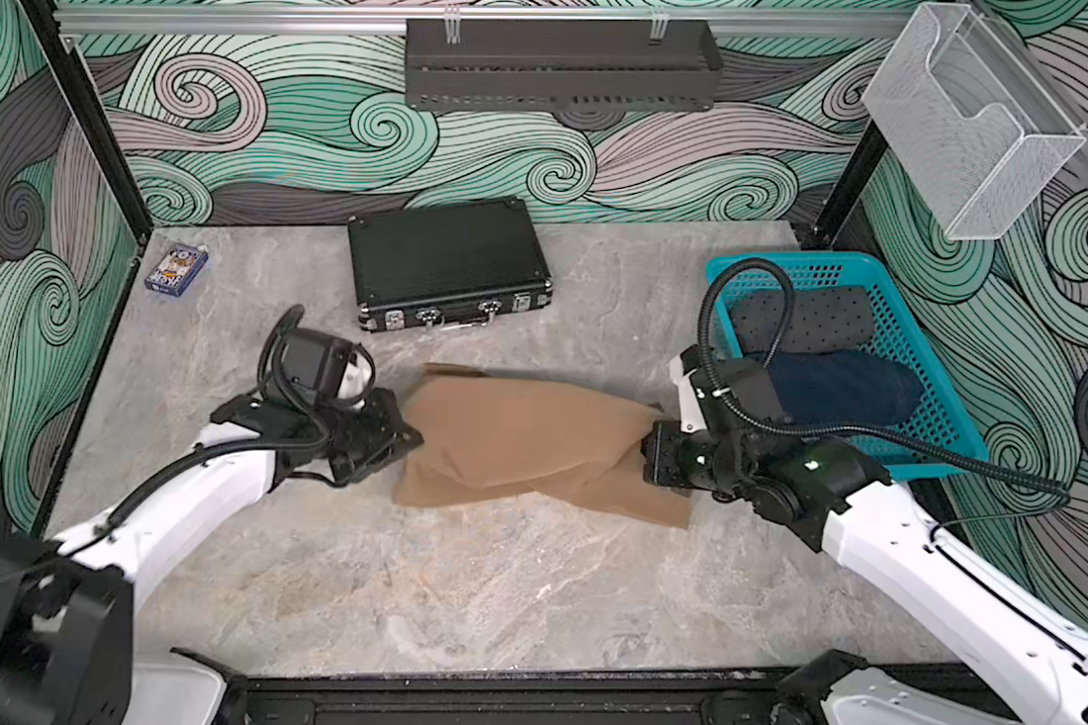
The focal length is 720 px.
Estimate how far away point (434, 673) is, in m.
0.806
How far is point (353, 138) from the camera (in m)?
1.151
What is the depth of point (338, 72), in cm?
105.7
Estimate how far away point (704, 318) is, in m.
0.636
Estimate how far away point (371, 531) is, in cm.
90.5
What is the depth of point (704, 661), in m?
0.806
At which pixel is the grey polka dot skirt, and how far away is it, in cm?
(821, 318), 103.0 cm
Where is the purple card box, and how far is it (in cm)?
(177, 269), 116.2 cm
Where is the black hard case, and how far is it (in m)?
(456, 265), 1.125 m
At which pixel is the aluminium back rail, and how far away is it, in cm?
(73, 21), 97.0 cm
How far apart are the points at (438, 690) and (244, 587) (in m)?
0.256
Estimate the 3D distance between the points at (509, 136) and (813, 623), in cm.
77.0
